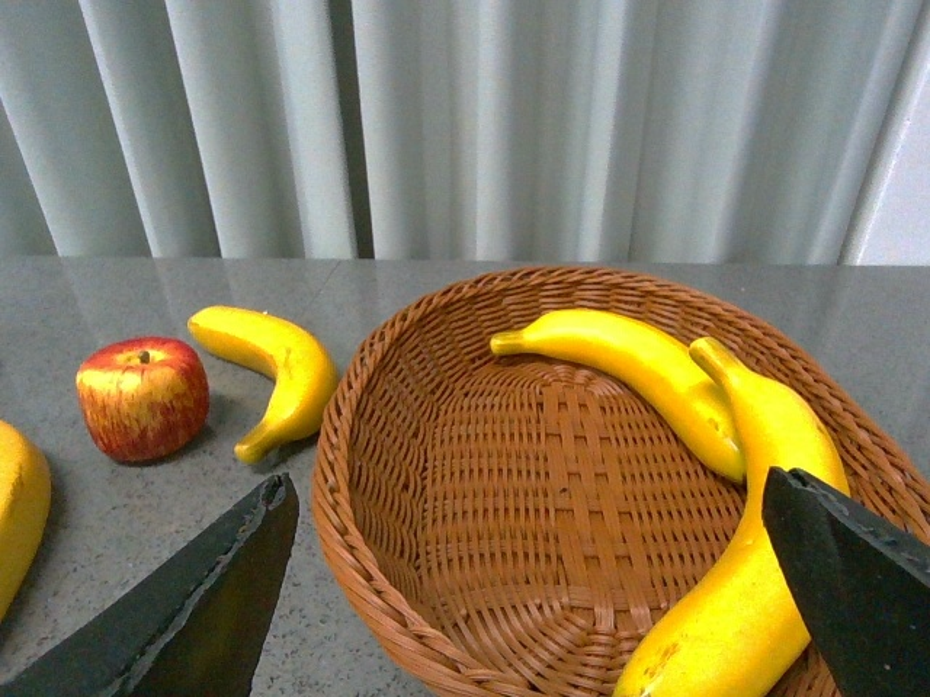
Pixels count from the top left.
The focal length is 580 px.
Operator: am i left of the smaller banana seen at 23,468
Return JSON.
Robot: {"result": false}
